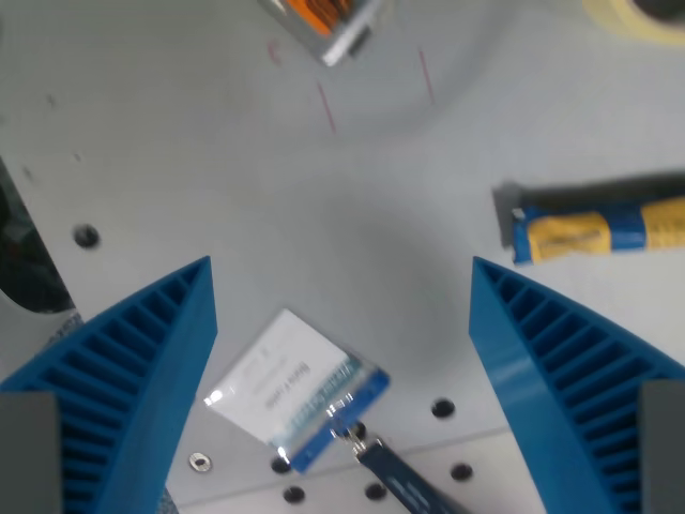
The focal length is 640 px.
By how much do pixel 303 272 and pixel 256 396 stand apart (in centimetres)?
10.7

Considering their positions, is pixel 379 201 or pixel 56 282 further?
pixel 56 282

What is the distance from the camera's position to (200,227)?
43.9cm

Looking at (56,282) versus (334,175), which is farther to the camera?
(56,282)

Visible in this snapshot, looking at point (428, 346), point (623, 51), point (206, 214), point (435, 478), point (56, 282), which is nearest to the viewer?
point (623, 51)

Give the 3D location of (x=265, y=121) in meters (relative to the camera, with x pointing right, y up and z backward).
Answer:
(-0.051, 0.090, -0.411)

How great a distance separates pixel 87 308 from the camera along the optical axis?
1.528 ft

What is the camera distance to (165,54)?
39.6 cm

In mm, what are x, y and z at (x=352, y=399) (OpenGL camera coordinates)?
(5, -102, -484)

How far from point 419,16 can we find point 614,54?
0.394 ft

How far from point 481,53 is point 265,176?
15.4cm

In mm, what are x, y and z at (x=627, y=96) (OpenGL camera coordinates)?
(173, 103, -402)

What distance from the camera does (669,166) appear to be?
0.418m

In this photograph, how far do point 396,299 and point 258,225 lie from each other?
0.360 ft

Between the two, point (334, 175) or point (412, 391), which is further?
point (412, 391)

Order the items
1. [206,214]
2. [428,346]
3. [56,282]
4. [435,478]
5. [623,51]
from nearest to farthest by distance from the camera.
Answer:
[623,51]
[206,214]
[428,346]
[435,478]
[56,282]

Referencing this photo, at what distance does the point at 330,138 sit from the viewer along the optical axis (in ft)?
1.360

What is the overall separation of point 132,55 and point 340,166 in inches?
5.66

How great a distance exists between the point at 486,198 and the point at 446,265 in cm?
5.3

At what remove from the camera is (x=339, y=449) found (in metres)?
0.504

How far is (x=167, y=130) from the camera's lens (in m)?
0.414

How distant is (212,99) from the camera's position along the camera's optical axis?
1.332ft

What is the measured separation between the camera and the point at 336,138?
414mm
